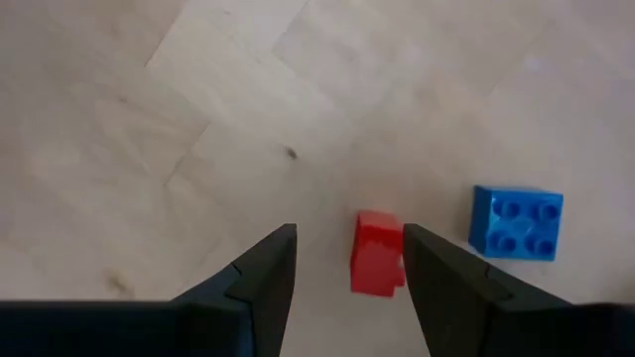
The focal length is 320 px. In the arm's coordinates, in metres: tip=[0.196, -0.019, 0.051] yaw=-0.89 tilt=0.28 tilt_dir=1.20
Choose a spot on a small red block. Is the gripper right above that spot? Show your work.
Small red block: at (377, 265)
Where the gripper would land: (356, 203)
Error right in the picture ~ 0.011 m
Error up in the picture ~ -0.024 m
Picture right, in the arm's axes = (cos(yaw), sin(yaw)) = (cos(-0.89), sin(-0.89)) = (0.629, -0.777)
Picture up, in the arm's axes = (-sin(yaw), cos(yaw)) = (0.777, 0.629)
Move = error right * picture right + error up * picture up = 0.011 * (0.629, -0.777) + (-0.024) * (0.777, 0.629) = (-0.012, -0.024) m
Target = tip + move = (0.196, -0.019) + (-0.012, -0.024) = (0.184, -0.043) m
Distance to move = sqrt((-0.012)**2 + (-0.024)**2) = 0.027 m
Lined up (within 0.02 m)? 0.027 >= 0.02, so no
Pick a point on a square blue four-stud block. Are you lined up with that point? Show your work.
Square blue four-stud block: at (516, 222)
Where the gripper would land: (356, 203)
Error right in the picture ~ 0.072 m
Error up in the picture ~ -0.004 m
Picture right, in the arm's axes = (cos(yaw), sin(yaw)) = (cos(-0.89), sin(-0.89)) = (0.629, -0.777)
Picture up, in the arm's axes = (-sin(yaw), cos(yaw)) = (0.777, 0.629)
Move = error right * picture right + error up * picture up = 0.072 * (0.629, -0.777) + (-0.004) * (0.777, 0.629) = (0.042, -0.058) m
Target = tip + move = (0.196, -0.019) + (0.042, -0.058) = (0.238, -0.077) m
Distance to move = sqrt(0.042**2 + (-0.058)**2) = 0.072 m
Lined up (within 0.02 m)? 0.072 >= 0.02, so no
